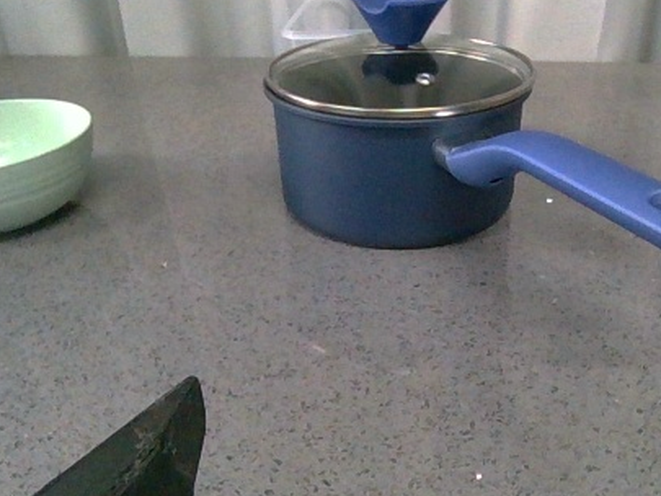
camera-to-dark navy saucepan seen at [395, 146] distance ... 35.3 cm
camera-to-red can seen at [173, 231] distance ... No red can in view
the surface at [193, 431]/the surface at [129, 26] farther from lens ... The surface at [129, 26]
